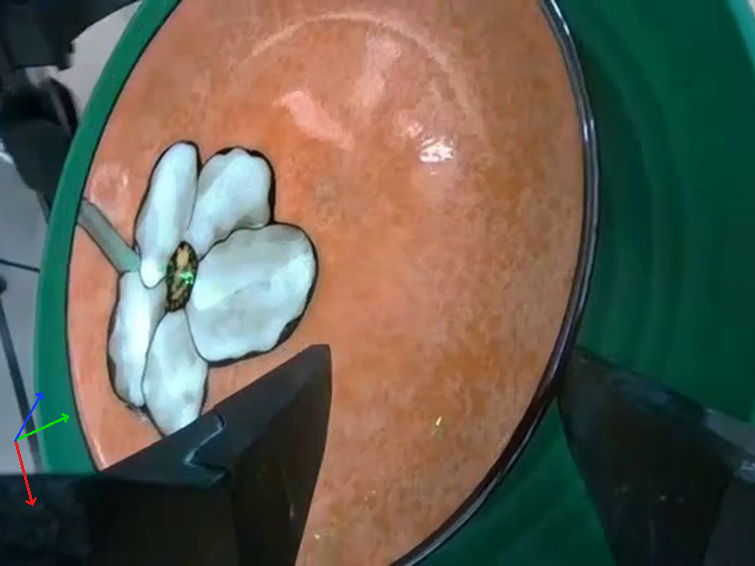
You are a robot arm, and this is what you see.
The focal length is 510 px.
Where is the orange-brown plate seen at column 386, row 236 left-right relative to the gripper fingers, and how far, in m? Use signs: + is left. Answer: 0.019
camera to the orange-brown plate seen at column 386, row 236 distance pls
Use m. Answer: 0.158
